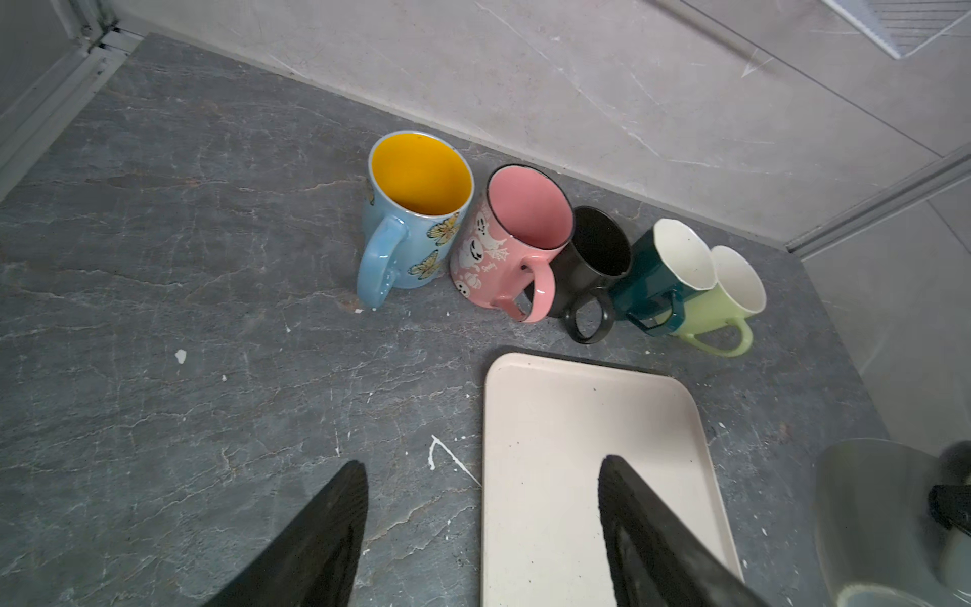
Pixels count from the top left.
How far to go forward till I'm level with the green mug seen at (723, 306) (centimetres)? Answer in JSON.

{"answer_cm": 26.7}

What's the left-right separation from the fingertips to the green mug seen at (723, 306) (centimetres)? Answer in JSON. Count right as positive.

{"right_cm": 27.1}

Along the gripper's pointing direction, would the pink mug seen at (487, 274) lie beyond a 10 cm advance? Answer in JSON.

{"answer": true}

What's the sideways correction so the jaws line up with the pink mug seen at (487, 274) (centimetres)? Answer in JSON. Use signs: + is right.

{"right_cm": 0.5}

